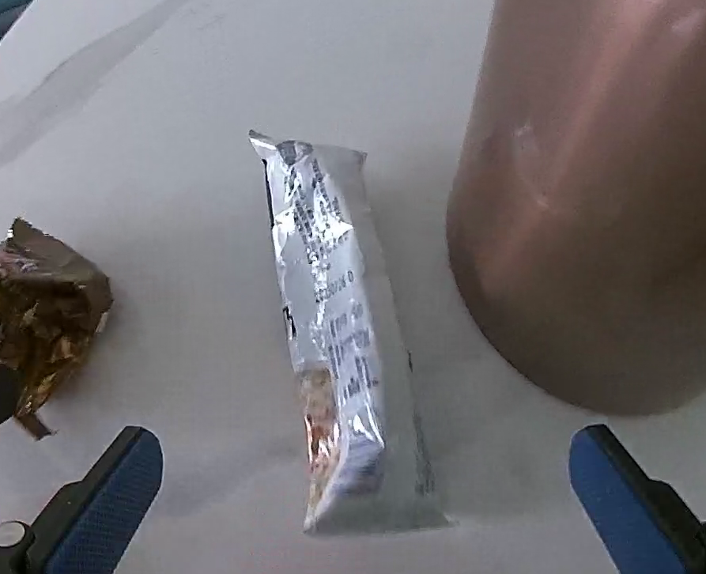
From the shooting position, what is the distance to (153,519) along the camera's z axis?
0.152m

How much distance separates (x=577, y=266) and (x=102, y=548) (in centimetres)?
12.0

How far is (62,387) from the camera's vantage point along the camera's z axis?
0.570ft

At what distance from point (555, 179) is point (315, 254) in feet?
0.290

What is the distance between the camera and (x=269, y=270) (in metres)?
0.189

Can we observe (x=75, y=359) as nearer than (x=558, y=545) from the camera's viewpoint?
No

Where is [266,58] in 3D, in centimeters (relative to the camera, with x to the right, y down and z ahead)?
(-4.8, -12.6, 24.4)

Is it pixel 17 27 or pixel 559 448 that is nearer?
pixel 559 448

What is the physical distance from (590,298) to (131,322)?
6.58 inches

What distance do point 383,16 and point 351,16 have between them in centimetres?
1.9

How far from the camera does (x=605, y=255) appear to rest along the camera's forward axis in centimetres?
9.6

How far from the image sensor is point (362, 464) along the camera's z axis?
0.429ft

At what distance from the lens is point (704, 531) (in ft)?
0.192

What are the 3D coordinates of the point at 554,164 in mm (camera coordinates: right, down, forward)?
(42, -26, 93)

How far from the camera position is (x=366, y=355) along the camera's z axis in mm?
142

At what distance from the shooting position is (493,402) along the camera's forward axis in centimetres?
16.2

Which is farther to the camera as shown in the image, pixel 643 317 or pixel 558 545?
pixel 558 545
